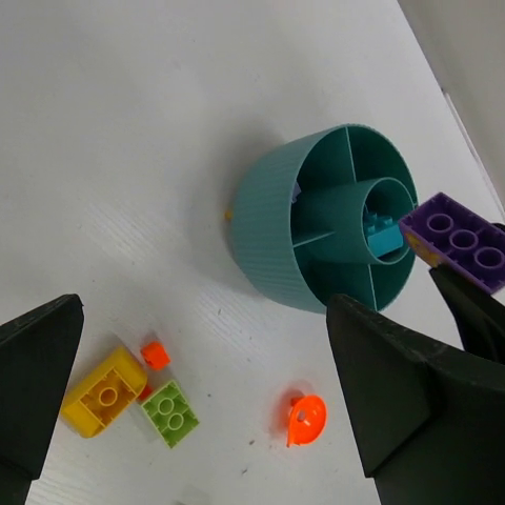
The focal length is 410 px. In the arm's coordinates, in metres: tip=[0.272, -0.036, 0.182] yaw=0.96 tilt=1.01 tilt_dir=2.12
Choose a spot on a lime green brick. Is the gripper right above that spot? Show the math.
Lime green brick: at (168, 410)
Where the gripper would land: (80, 282)
Gap right in the picture ≈ 0.061 m
Gap up in the picture ≈ -0.100 m
Picture right, in the arm's axes = (cos(yaw), sin(yaw)) = (cos(0.96), sin(0.96)) = (0.574, 0.819)
Picture up, in the arm's axes = (-sin(yaw), cos(yaw)) = (-0.819, 0.574)
Move = gap right × picture right + gap up × picture up = 0.061 × (0.574, 0.819) + (-0.100) × (-0.819, 0.574) = (0.117, -0.007) m
Goal = tip + move = (0.272, -0.036) + (0.117, -0.007) = (0.389, -0.043) m
Length of the move = √(0.117² + (-0.007)²) = 0.117 m
Lined up (within 0.02 m)? 0.117 ≥ 0.02, so no
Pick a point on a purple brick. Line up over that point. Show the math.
Purple brick: at (442, 230)
Where the gripper would land: (80, 282)
Gap right in the picture ≈ 0.150 m
Gap up in the picture ≈ 0.030 m
Picture right, in the arm's axes = (cos(yaw), sin(yaw)) = (cos(0.96), sin(0.96)) = (0.574, 0.819)
Picture up, in the arm's axes = (-sin(yaw), cos(yaw)) = (-0.819, 0.574)
Move = gap right × picture right + gap up × picture up = 0.150 × (0.574, 0.819) + 0.030 × (-0.819, 0.574) = (0.062, 0.140) m
Goal = tip + move = (0.272, -0.036) + (0.062, 0.140) = (0.334, 0.104) m
Length of the move = √(0.062² + 0.140²) = 0.153 m
Lined up already (within 0.02 m)? 0.153 ≥ 0.02, so no
